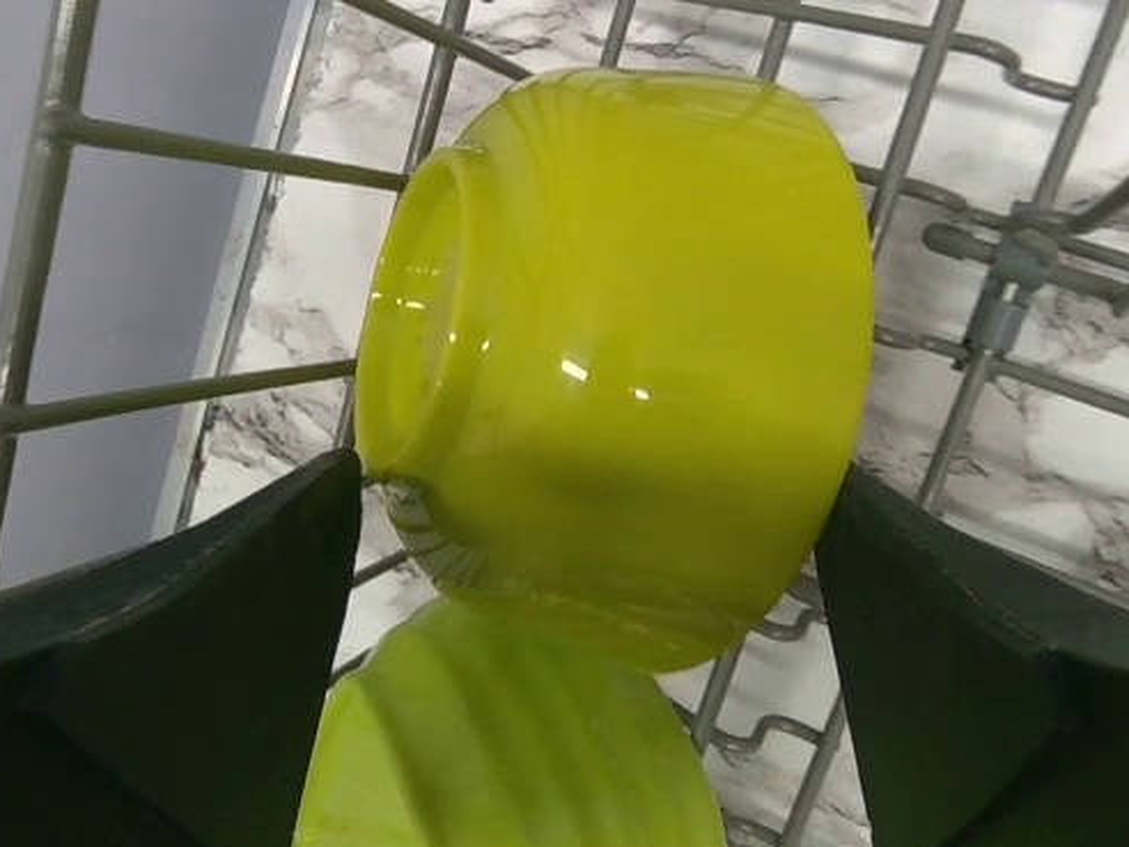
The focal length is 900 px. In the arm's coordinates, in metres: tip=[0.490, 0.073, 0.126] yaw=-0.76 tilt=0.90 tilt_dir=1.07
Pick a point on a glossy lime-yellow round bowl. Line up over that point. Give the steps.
Glossy lime-yellow round bowl: pixel (618, 350)
Where the gripper would land: (584, 473)
Gap right in the picture ≈ 0.015 m
Gap up in the picture ≈ 0.020 m
Picture right, in the arm's axes = (cos(yaw), sin(yaw)) = (cos(-0.76), sin(-0.76)) = (0.725, -0.689)
Picture up, in the arm's axes = (-sin(yaw), cos(yaw)) = (0.689, 0.725)
Move = gap right × picture right + gap up × picture up = 0.015 × (0.725, -0.689) + 0.020 × (0.689, 0.725) = (0.025, 0.004) m
Goal = tip + move = (0.490, 0.073) + (0.025, 0.004) = (0.515, 0.077) m
Distance to move = √(0.025² + 0.004²) = 0.025 m
Lined up already (within 0.02 m)? 0.025 ≥ 0.02, so no
